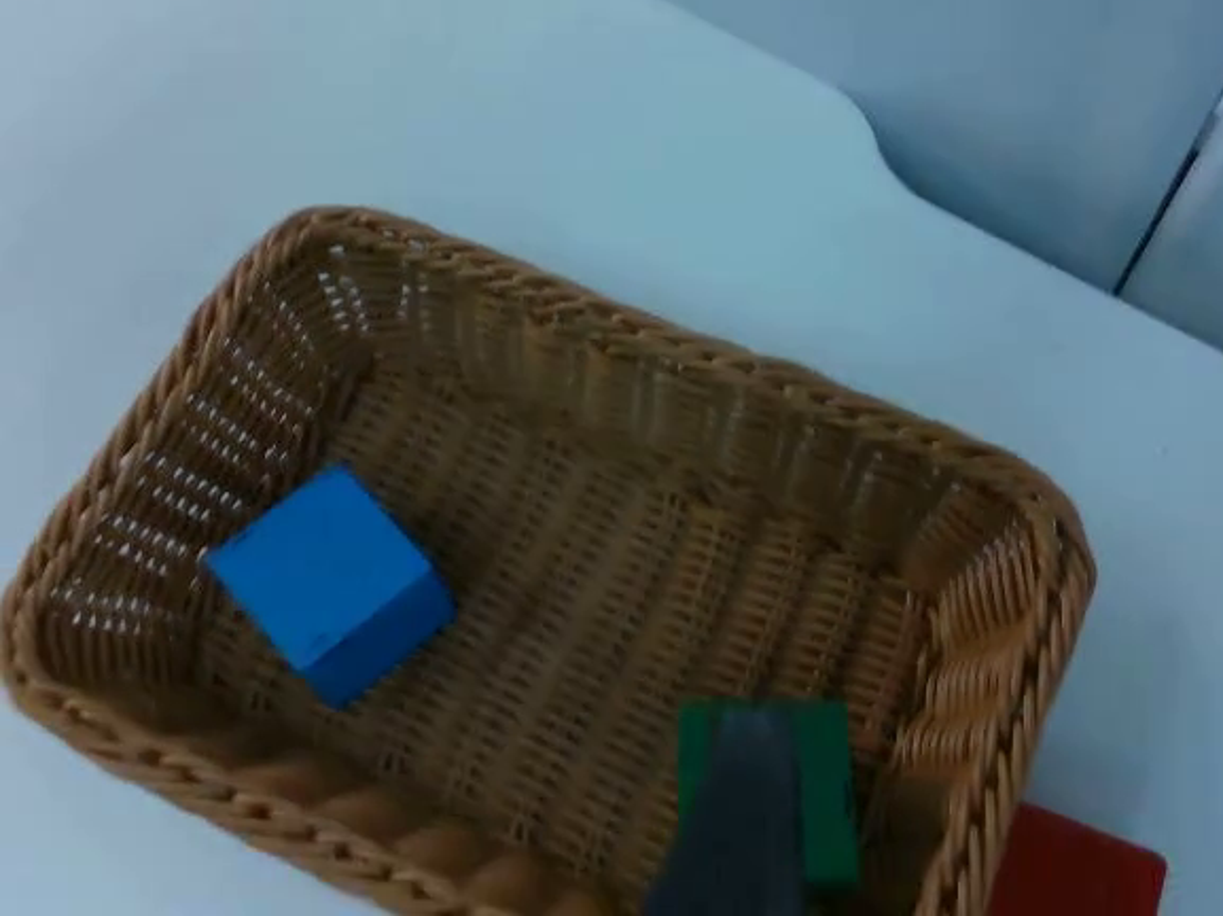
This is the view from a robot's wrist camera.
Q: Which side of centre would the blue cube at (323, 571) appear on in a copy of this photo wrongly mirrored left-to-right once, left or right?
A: right
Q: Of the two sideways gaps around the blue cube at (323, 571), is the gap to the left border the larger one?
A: no
